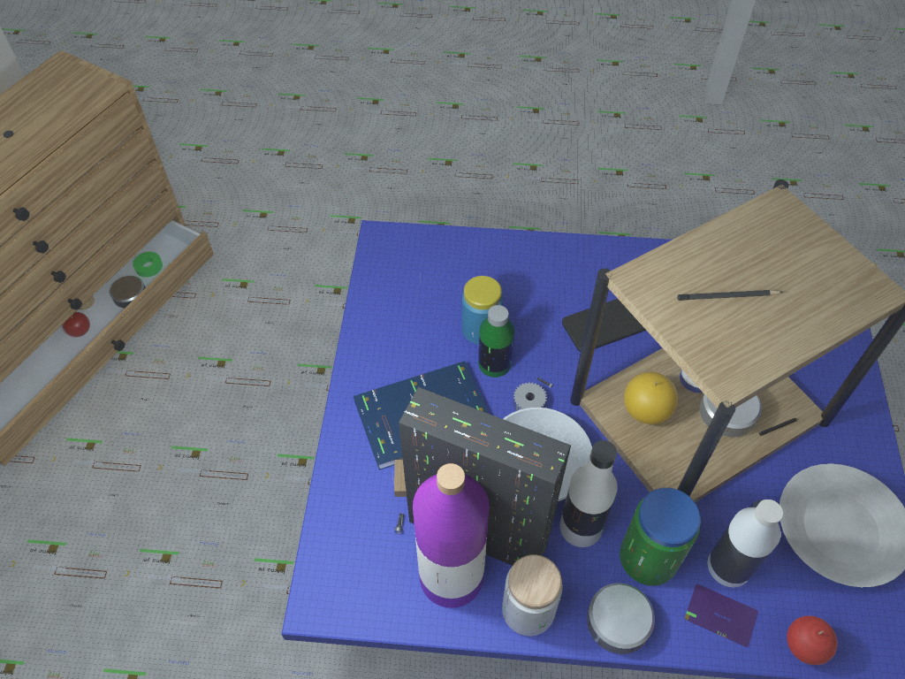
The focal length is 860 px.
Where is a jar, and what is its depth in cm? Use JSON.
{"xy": [531, 595], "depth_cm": 104.4}
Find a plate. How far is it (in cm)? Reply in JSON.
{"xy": [845, 524], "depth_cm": 121.9}
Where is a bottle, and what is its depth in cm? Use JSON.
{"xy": [746, 544], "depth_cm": 106.7}
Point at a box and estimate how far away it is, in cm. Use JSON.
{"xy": [494, 462], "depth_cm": 96.6}
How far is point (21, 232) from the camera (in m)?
1.815
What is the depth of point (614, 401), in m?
1.320
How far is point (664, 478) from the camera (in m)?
1.246
